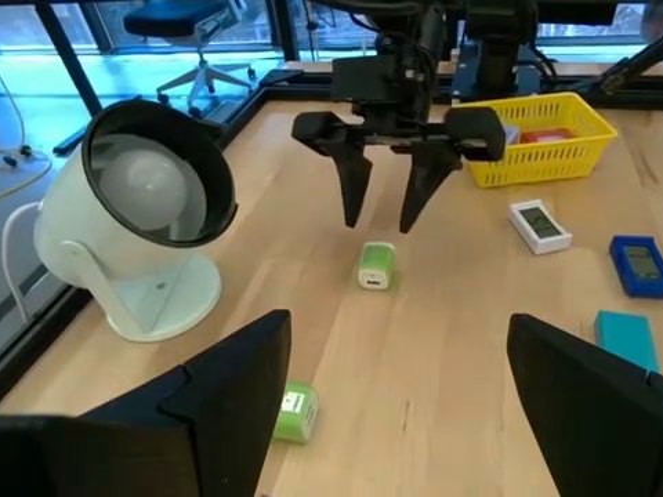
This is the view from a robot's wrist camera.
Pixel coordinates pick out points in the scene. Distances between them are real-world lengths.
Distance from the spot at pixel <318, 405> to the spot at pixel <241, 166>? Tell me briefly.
Around 14.6 inches.
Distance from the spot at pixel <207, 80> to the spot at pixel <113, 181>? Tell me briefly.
Around 118.8 inches.
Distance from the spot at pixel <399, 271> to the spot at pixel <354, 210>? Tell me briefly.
Around 2.8 inches.
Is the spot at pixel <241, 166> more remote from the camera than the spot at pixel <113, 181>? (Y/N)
Y
